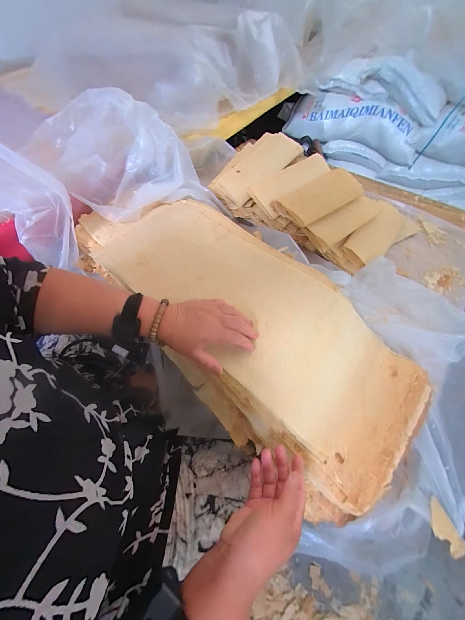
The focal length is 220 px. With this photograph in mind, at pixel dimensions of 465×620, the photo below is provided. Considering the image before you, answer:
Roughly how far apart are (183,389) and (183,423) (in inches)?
3.63

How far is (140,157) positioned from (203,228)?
12.48 inches

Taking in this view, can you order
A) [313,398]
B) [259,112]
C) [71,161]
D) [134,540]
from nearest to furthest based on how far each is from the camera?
1. [134,540]
2. [313,398]
3. [71,161]
4. [259,112]

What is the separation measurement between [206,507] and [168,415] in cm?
25.2

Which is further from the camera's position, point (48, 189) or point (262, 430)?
point (48, 189)

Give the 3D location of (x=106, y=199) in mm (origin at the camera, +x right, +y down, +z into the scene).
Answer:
(-361, -315, 622)

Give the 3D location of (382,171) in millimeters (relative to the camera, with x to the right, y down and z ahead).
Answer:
(820, -760, 1193)

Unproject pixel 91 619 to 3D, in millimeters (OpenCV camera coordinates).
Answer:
(-103, 225, 159)

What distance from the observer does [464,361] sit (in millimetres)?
431

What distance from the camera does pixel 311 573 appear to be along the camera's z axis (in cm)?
66.8

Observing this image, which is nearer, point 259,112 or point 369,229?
point 369,229

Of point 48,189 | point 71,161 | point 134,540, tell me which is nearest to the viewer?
point 134,540

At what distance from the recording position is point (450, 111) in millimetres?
940

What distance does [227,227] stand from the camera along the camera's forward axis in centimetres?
55.6

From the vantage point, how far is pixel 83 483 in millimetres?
189

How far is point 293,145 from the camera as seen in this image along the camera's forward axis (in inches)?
25.40

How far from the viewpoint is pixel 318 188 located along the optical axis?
1.961ft

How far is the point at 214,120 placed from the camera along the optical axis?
0.860 metres

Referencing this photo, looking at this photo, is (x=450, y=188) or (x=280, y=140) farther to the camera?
(x=450, y=188)

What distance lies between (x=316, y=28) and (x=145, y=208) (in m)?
1.539

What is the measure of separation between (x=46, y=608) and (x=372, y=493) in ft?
1.282

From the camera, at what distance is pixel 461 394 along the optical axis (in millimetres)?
416

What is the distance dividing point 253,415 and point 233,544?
6.39 inches
